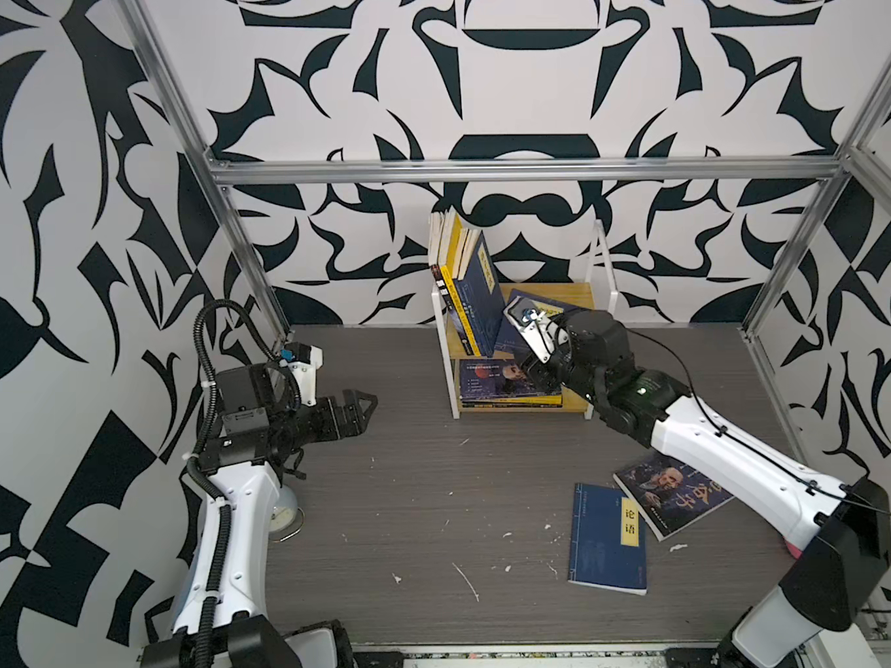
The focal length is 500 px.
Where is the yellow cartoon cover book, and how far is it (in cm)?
(456, 295), 79.3 cm
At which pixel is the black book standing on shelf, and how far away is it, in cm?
(440, 282), 77.2 cm
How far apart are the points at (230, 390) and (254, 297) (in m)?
0.66
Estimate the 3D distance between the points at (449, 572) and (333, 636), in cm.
24.3
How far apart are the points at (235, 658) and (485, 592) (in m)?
0.51
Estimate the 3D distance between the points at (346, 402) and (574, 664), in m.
0.53
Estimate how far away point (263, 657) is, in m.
0.40
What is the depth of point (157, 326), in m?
0.84
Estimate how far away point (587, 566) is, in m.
0.86
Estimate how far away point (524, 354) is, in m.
0.70
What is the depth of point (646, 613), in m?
0.82
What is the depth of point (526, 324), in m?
0.66
